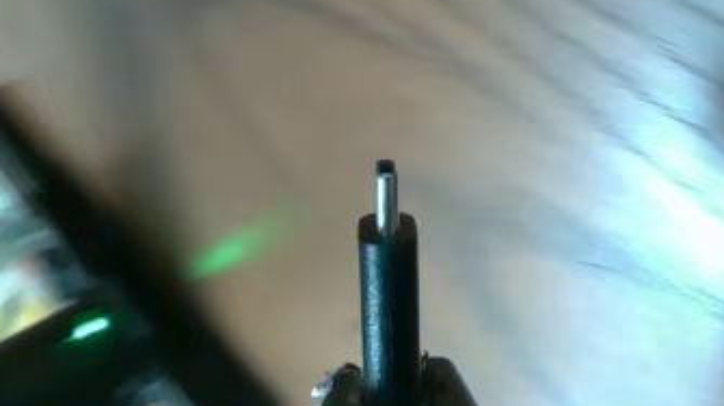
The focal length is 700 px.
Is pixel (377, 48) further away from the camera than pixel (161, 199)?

No

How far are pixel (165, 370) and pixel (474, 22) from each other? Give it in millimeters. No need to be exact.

264

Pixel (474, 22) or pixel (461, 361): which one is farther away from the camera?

pixel (461, 361)

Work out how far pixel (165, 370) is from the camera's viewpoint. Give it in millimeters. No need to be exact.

339

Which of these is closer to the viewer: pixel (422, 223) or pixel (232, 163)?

pixel (422, 223)

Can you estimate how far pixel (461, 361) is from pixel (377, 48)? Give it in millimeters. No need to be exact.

84

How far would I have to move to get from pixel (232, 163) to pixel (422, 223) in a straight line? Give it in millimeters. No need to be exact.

88

